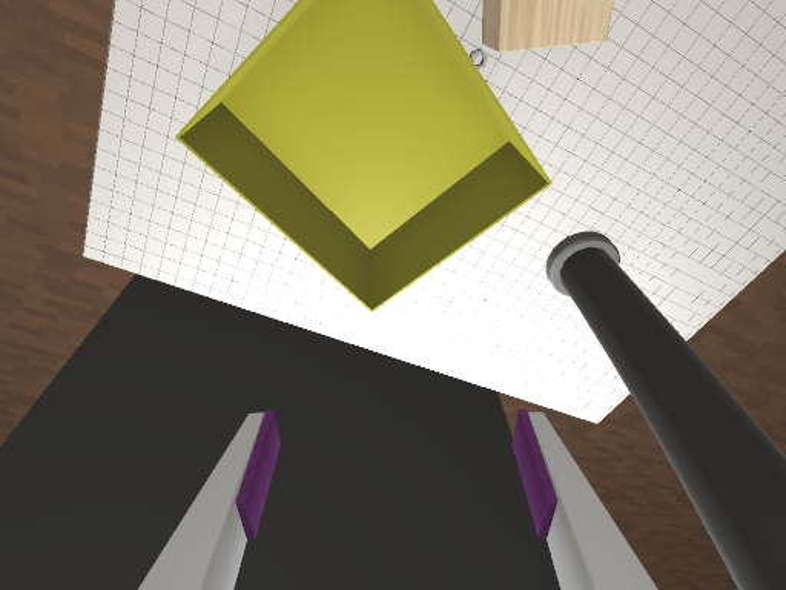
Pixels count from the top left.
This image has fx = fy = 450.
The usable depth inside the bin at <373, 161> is 0.128 m.
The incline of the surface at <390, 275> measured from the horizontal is 90°.
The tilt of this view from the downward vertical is 35°.
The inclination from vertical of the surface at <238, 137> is 0°.
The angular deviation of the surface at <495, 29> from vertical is 2°.
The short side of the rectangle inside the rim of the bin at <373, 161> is 0.205 m.
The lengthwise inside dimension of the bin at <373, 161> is 0.229 m.
